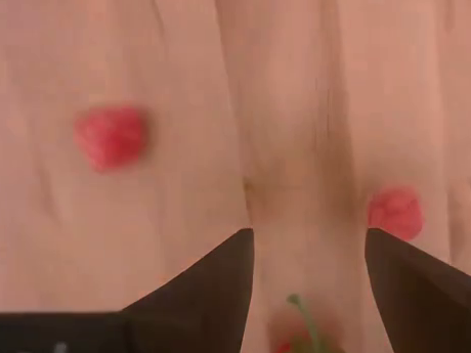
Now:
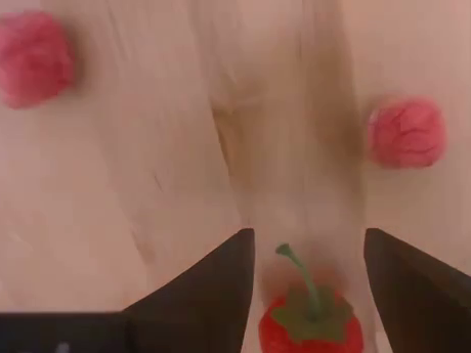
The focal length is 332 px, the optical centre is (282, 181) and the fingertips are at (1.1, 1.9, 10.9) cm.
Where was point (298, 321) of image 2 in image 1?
out of view
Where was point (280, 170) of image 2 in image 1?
[293, 233]
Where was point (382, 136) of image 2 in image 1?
[376, 214]
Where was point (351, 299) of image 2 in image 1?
[346, 347]
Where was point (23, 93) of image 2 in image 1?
[107, 162]
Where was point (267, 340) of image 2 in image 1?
out of view
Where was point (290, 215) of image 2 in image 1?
[299, 270]
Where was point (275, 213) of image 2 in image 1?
[288, 267]
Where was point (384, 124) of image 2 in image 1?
[378, 205]
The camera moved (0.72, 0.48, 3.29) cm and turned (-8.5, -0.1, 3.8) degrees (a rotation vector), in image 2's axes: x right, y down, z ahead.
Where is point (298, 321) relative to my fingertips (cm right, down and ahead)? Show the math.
In image 1: out of view, so can't triangulate
Depth: about 11.8 cm
Right of the camera = (x - centre x) * depth / focal length = (298 - 282) * 11.8 / 332 = 0.6 cm
Down from the camera = (y - centre y) * depth / focal length = (321 - 181) * 11.8 / 332 = 5.0 cm
From the fingertips = (right, down, depth) - fingertips = (0.6, 5.0, 11.8) - (1.1, 1.9, 10.9) = (-0.5, 3.1, 0.9) cm
Between the fingers? no
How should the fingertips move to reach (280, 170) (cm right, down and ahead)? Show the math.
In image 1: (293, 233)
Lens distortion: small
With the camera's turn undone = (293, 233) rotated by (8.5, 0.1, -3.8) degrees = (295, 183)
Disparity in x = 295 - 280 = 15 px
Pixels from centre = 295 - 282 = 13 px
Depth = (focal length * move right - pixels from centre * move ahead) / disparity = (332 * 0.72 - 13 * 3.29) / 15 = (239.04 - 42.77) / 15 = 196.27 / 15 = 13.1 cm
Right of the camera = (x - centre x) * depth / focal length = (280 - 282) * 13.1 / 332 = -0.1 cm
Down from the camera = (y - centre y) * depth / focal length = (170 - 181) * 13.1 / 332 = -0.4 cm
From the fingertips = (right, down, depth) - fingertips = (-0.1, -0.4, 13.1) - (1.1, 1.9, 10.9) = (-1.2, -2.3, 2.2) cm
Between the fingers? no
